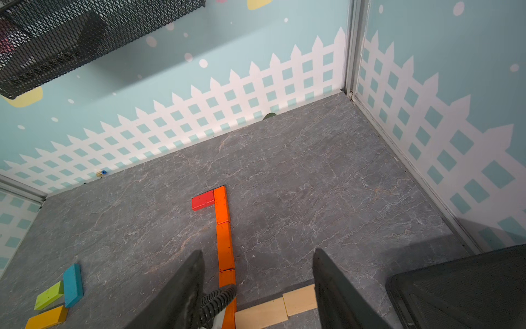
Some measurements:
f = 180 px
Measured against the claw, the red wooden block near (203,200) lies left.
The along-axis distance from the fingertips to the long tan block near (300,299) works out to 118 mm.
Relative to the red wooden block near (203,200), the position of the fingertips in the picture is lower.
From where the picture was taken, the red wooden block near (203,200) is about 476 mm away.
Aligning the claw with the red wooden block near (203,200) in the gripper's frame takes 145 mm to the left and 213 mm down.
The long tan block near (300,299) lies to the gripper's right.
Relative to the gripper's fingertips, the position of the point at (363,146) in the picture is higher.
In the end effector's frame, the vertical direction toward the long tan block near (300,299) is down.
